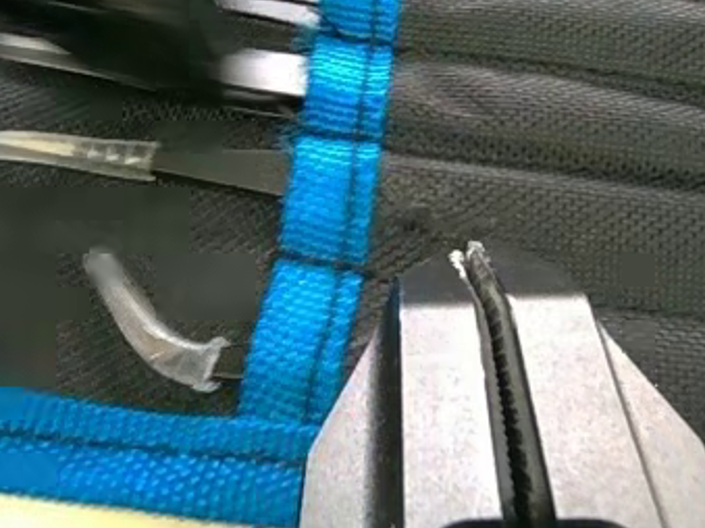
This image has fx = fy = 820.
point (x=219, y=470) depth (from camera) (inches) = 3.7
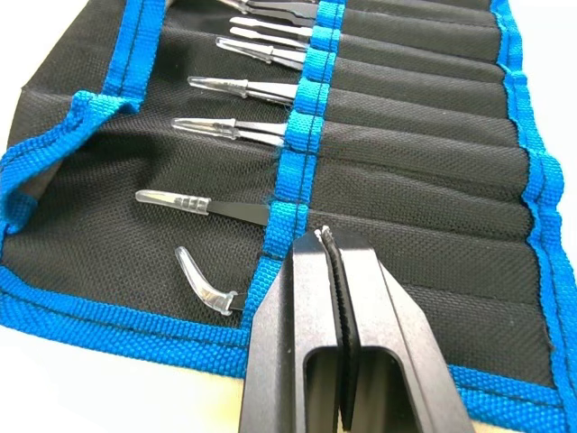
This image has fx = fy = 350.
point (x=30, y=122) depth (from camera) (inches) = 4.3
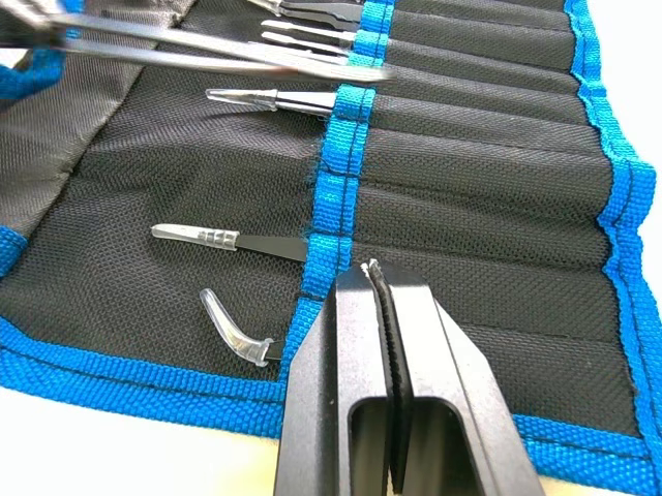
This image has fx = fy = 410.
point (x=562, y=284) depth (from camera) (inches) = 3.9
